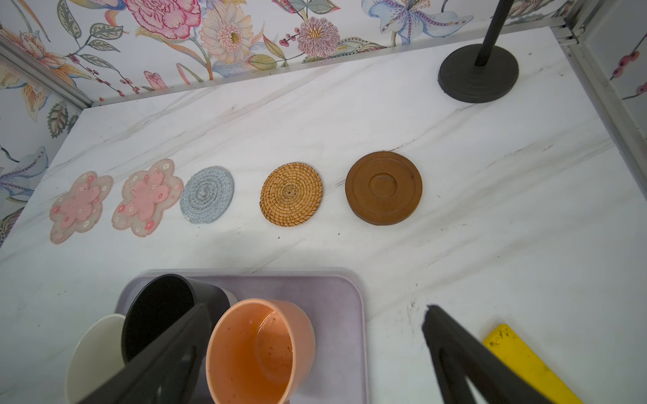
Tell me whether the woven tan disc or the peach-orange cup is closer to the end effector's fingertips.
The peach-orange cup
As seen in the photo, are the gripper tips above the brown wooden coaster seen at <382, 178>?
No
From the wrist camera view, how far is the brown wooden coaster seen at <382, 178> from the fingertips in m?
~0.275 meters
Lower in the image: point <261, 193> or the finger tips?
The finger tips
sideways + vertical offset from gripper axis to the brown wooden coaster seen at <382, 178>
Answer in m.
0.098 meters right / 0.046 meters down
